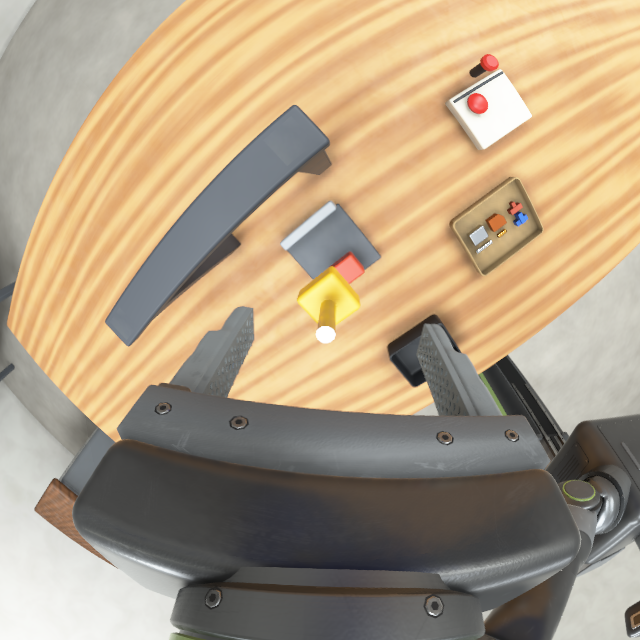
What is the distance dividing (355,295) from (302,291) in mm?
56

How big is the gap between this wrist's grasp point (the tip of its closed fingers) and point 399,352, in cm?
46.8

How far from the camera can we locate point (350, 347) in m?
0.608

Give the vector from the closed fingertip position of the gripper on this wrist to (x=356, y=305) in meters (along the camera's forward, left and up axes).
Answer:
(0.150, -0.028, 0.021)

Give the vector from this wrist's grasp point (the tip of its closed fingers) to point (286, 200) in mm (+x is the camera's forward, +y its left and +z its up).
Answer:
(326, 66, 207)

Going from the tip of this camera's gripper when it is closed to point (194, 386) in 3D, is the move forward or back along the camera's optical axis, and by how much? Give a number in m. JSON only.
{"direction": "back", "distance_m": 0.066}

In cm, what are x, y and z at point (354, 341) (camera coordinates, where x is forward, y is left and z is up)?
(60.1, -6.8, -4.2)

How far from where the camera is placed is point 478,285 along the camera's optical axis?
53.2 centimetres

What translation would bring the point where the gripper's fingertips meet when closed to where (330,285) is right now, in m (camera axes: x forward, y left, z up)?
(0.141, -0.001, 0.041)

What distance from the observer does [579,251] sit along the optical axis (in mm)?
476

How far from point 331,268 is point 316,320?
5.7 cm

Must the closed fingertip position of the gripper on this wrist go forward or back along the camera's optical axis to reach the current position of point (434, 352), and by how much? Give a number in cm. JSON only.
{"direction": "back", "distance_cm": 2.8}

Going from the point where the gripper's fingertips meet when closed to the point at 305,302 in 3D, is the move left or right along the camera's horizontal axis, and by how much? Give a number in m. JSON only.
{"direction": "left", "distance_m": 0.024}

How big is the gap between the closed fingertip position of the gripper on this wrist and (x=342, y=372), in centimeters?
48.5

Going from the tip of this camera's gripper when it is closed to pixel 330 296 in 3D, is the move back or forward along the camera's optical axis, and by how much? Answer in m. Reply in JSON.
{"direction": "forward", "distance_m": 0.147}

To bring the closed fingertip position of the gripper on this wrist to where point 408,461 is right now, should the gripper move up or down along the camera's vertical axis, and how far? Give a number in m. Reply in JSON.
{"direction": "down", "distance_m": 0.025}

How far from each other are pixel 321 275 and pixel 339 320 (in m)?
0.051

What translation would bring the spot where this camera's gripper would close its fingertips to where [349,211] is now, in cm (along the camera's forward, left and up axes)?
(32.8, -4.0, 18.8)

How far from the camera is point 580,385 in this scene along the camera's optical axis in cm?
166.6

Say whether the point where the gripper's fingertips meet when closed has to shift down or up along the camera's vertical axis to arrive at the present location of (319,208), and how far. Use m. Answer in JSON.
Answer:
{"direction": "up", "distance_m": 0.193}
